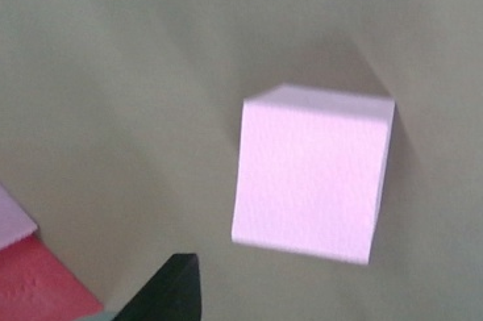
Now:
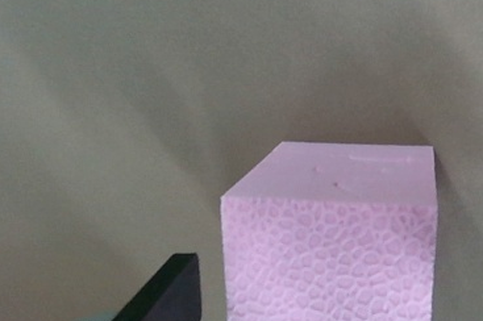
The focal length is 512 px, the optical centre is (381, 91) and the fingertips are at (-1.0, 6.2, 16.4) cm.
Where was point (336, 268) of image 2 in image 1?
[316, 160]
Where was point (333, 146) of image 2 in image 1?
[321, 92]
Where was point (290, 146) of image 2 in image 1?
[289, 88]
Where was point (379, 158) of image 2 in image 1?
[354, 101]
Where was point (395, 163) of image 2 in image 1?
[365, 105]
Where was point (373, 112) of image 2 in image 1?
[353, 70]
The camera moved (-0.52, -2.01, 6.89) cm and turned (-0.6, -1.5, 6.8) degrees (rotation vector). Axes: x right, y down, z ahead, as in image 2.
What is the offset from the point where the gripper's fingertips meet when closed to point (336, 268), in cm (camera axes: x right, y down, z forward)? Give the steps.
Same point in image 1: (316, 160)
Lens distortion: small
Without the rotation = (316, 160) rotated by (0.6, 1.5, -6.8) degrees = (338, 161)
Shift in y = 161 − 268 = -107 px
Pixels from centre = 161 − 91 = 70 px
Depth = (focal length × move down − pixels from centre × move ahead) ÷ shift = (512 × (-2.01) − 70 × 6.89) ÷ (-107) = (-1029.12 − 482.3) ÷ (-107) = -1511.42 ÷ (-107) = 14.1 cm
Right of the camera = (x − centre x) × depth ÷ focal length = (336 − 381) × 14.1 ÷ 512 = -1.2 cm
Down from the camera = (y − centre y) × depth ÷ focal length = (268 − 91) × 14.1 ÷ 512 = 4.9 cm
From the fingertips = (right, down, depth) − fingertips = (-1.2, 4.9, 14.1) − (-1.0, 6.2, 16.4) = (-0.2, -1.3, -2.3) cm
Between the fingers? maybe
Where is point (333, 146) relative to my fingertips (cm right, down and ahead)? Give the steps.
Same point in image 1: (321, 92)
Lens distortion: small
Without the rotation = (321, 92) rotated by (0.6, 1.5, -6.8) degrees = (335, 93)
Shift in y = 93 − 146 = -53 px
Pixels from centre = 93 − 91 = 2 px
Depth = (focal length × move down − pixels from centre × move ahead) ÷ shift = (512 × (-2.01) − 2 × 6.89) ÷ (-53) = (-1029.12 − 13.78) ÷ (-53) = -1042.9 ÷ (-53) = 19.7 cm
Right of the camera = (x − centre x) × depth ÷ focal length = (333 − 381) × 19.7 ÷ 512 = -1.8 cm
Down from the camera = (y − centre y) × depth ÷ focal length = (146 − 91) × 19.7 ÷ 512 = 2.1 cm
From the fingertips = (right, down, depth) − fingertips = (-1.8, 2.1, 19.7) − (-1.0, 6.2, 16.4) = (-0.8, -4.1, 3.3) cm
Between the fingers? no
